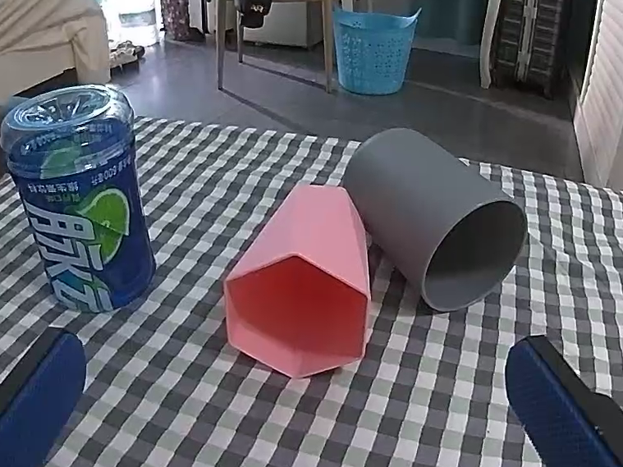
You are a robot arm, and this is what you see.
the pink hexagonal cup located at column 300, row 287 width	6.2 centimeters
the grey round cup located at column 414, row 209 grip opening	6.5 centimeters
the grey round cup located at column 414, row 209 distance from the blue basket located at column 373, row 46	179.7 centimeters
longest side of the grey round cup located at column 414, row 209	11.4 centimeters
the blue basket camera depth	193.8 centimeters
